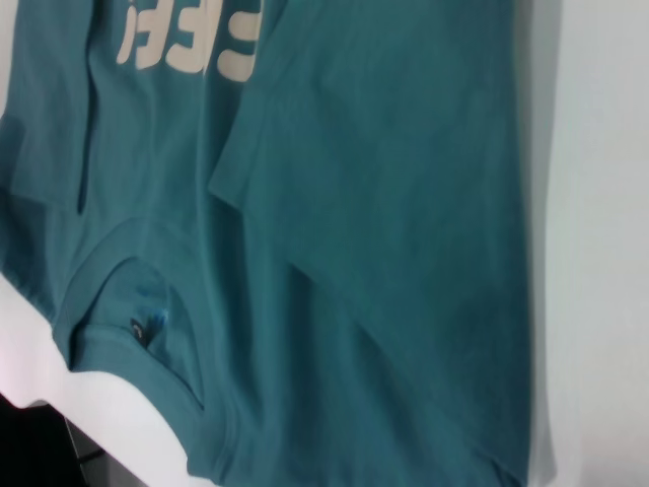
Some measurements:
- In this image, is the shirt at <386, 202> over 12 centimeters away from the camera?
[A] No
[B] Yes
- B
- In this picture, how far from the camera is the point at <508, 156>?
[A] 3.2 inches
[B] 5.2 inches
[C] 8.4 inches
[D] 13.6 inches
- C
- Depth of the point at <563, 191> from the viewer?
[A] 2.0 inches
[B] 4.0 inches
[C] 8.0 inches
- C
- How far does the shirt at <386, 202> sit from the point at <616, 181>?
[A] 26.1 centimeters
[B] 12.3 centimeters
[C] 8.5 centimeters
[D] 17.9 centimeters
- C
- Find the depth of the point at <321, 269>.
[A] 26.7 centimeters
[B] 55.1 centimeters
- A
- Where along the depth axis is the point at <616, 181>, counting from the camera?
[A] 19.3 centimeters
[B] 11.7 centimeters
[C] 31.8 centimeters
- A
